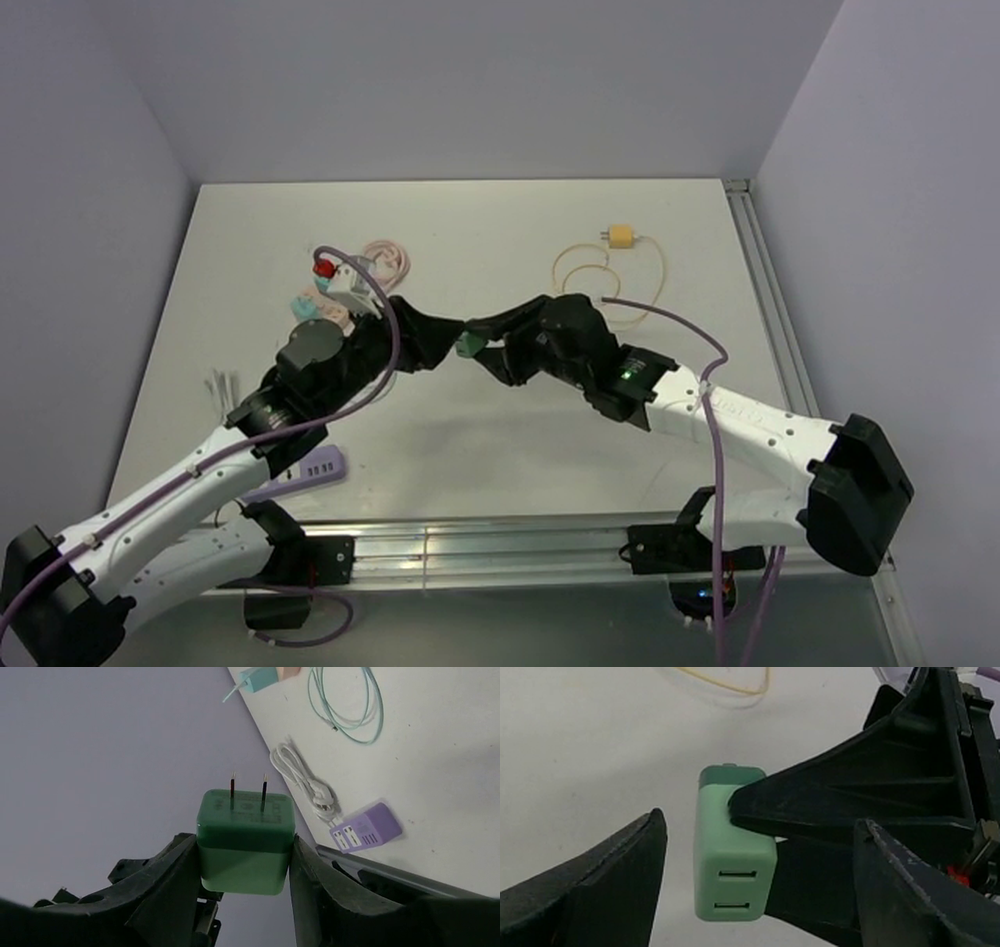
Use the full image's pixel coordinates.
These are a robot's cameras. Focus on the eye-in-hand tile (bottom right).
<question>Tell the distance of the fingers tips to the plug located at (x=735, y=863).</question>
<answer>1.2 inches</answer>
